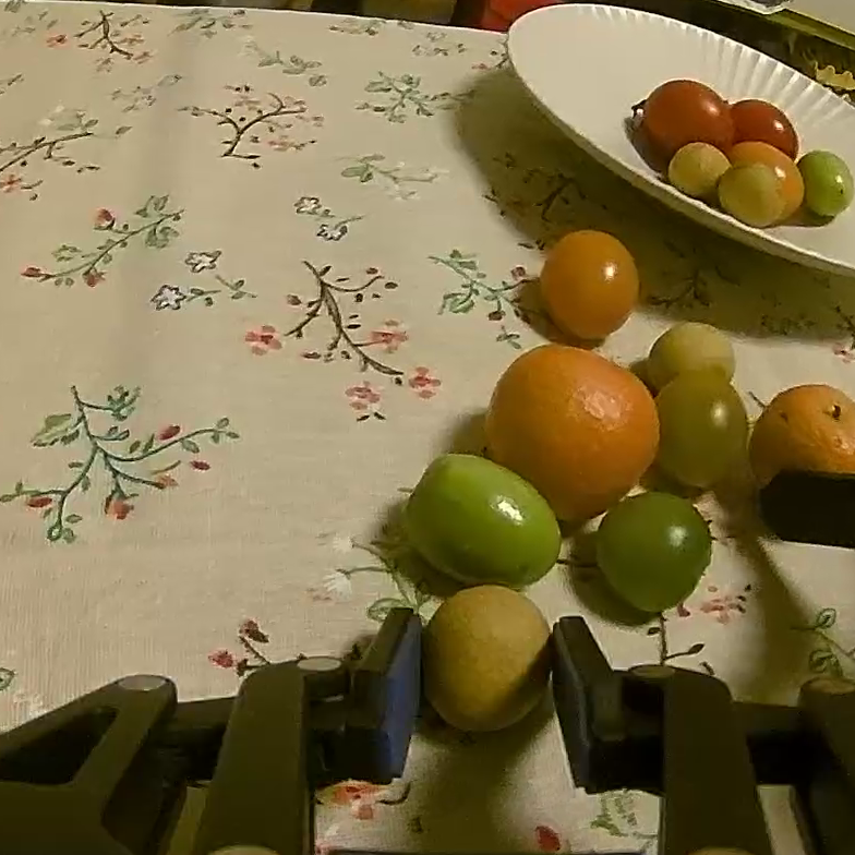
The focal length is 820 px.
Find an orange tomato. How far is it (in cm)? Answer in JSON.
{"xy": [589, 284], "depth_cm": 23.4}
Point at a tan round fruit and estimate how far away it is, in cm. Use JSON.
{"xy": [485, 665], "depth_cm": 14.0}
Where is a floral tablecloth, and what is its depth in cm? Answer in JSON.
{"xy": [74, 245], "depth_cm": 21.5}
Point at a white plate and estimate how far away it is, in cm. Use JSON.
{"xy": [619, 38], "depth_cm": 35.0}
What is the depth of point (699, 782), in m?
0.074
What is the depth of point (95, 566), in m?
0.157
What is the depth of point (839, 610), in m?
0.201
